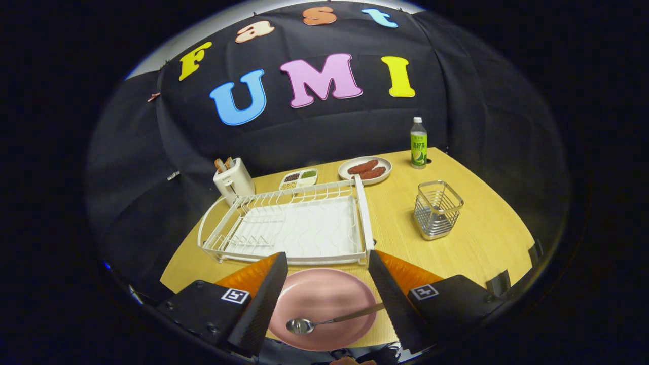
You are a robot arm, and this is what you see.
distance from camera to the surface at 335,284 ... 25.4 centimetres
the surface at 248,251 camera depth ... 39.0 centimetres
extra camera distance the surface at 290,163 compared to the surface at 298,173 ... 11.5 centimetres
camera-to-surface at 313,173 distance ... 68.3 centimetres
